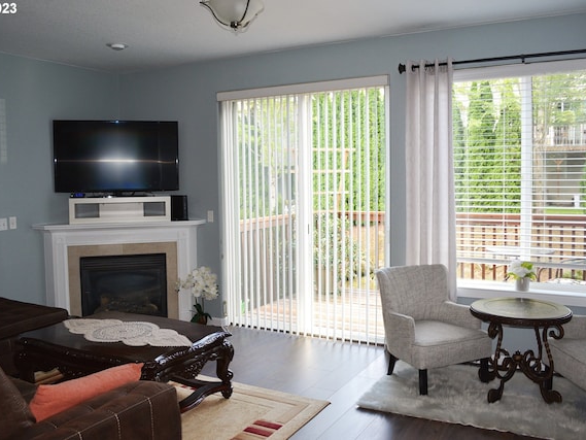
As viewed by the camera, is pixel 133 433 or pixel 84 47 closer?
pixel 133 433

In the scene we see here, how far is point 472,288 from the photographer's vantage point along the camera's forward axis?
4643 mm

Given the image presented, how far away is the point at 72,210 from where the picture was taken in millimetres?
5600

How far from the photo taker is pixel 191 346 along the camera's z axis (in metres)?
3.48

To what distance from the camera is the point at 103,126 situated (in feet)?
18.9

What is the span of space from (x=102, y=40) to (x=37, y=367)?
277 cm

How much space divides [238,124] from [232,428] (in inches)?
125

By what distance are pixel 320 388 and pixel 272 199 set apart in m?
2.07

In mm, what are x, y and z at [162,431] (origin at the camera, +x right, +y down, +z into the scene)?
(-527, 851, 2313)

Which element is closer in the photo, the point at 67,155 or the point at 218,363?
the point at 218,363

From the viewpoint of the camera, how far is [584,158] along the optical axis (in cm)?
429

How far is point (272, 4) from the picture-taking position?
3.94 meters

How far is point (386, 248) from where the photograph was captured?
197 inches

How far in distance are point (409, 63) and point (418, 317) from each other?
6.72ft

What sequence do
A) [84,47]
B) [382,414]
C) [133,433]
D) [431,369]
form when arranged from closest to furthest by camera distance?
[133,433], [382,414], [431,369], [84,47]

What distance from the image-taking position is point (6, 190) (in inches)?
208

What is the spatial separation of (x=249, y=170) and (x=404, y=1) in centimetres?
236

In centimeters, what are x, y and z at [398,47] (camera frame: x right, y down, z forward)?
(89, -146, 483)

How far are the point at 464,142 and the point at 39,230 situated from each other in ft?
13.1

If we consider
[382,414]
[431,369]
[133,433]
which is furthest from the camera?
[431,369]

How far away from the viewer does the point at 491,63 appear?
447cm

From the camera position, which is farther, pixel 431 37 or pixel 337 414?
pixel 431 37

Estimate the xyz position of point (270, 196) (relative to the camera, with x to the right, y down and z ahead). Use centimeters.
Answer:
(-22, -23, 556)
